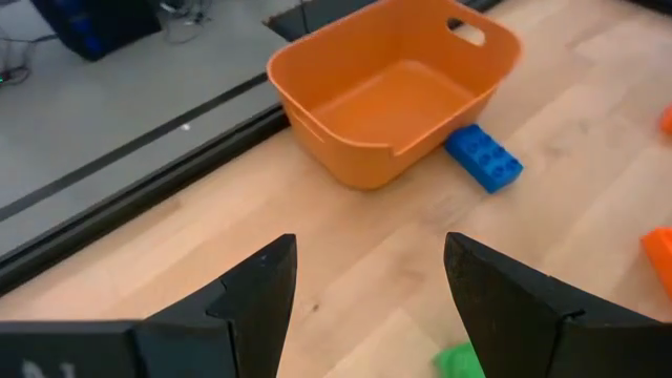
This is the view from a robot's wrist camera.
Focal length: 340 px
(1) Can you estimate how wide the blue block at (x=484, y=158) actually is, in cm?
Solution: 3.6
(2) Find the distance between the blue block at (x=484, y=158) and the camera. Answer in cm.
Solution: 30.0
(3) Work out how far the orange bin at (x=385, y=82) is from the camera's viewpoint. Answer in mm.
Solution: 387
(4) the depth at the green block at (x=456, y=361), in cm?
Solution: 20.5
